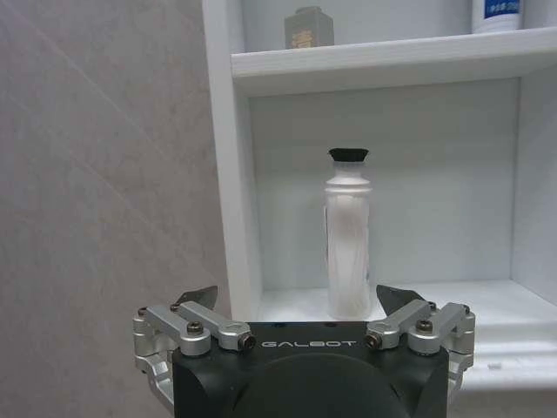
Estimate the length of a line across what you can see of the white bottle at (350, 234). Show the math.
Physical size ≈ 3.5 cm
Opposite edges: (326, 234), (368, 234)
Size in the image = 368 − 326 = 42 px
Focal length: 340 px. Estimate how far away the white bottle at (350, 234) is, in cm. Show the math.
Depth = focal length × physical size / size in the image = 340 × 3.5 / 42 = 28.3 cm
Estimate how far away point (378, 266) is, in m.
0.36
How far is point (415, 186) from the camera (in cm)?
35.1
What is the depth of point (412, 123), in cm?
34.0
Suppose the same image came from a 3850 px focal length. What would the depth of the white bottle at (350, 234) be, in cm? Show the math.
Depth = focal length × physical size / size in the image = 3850 × 3.5 / 42 = 320.8 cm
